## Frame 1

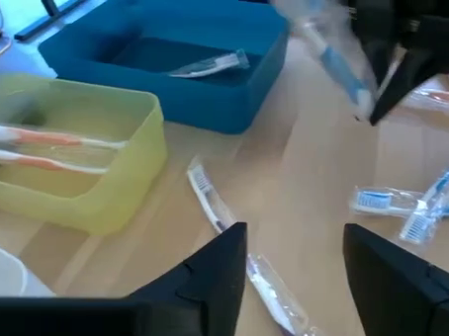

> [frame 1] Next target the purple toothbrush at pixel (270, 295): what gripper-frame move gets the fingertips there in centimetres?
left: 0.6 cm, down: 10.3 cm, forward: 9.4 cm
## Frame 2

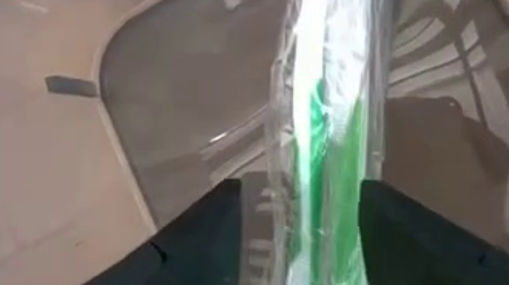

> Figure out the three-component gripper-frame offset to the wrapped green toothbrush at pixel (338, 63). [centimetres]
right: 0.9 cm, up: 2.7 cm, forward: 1.4 cm
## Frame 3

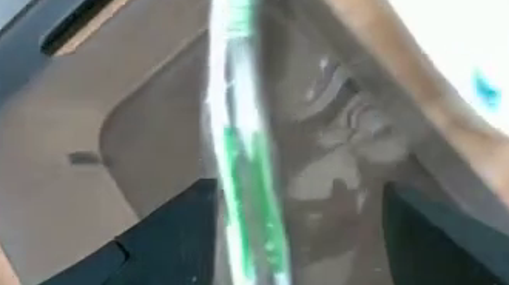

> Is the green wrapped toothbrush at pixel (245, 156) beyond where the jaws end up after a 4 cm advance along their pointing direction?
yes
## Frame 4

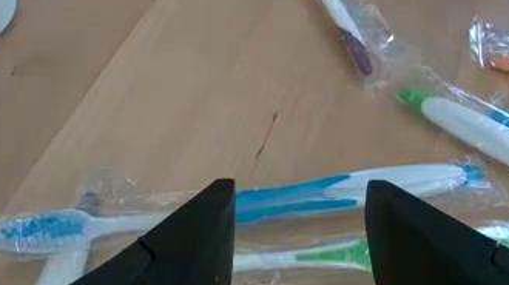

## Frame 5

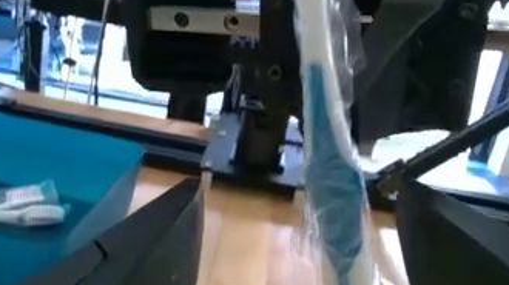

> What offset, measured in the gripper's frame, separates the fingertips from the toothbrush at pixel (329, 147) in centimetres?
right: 0.5 cm, up: 1.6 cm, back: 0.8 cm
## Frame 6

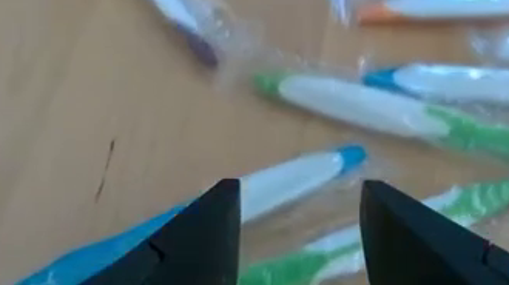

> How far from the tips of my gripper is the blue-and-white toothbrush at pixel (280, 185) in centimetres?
5.3 cm
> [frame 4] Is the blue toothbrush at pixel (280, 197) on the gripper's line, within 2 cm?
no
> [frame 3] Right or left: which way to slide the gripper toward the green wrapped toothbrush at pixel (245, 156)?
left
